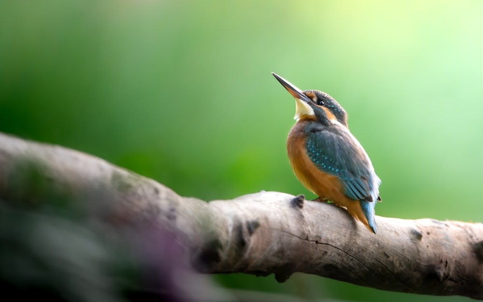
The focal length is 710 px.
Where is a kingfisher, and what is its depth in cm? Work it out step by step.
Position in the image: (331, 155)
Endpoints: (273, 72), (373, 232)
Size in pixels = √((373 − 273)² + (232 − 72)²) = 189 px
Real size ≈ 14.5 cm
Depth = focal length × real size / size in pixels = 710 × 14.5 / 189 = 54.5 cm
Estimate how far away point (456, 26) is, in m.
0.758
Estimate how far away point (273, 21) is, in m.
0.686
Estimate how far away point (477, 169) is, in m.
0.759
